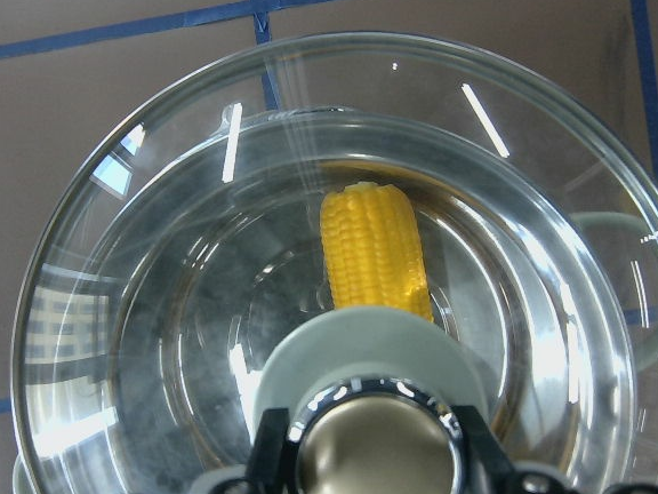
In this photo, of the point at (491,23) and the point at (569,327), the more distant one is the point at (491,23).
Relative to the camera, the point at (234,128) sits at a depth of 222 millimetres.
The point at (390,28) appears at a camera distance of 340 millimetres.
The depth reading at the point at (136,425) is 242 millimetres.
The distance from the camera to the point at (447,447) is 131 millimetres.
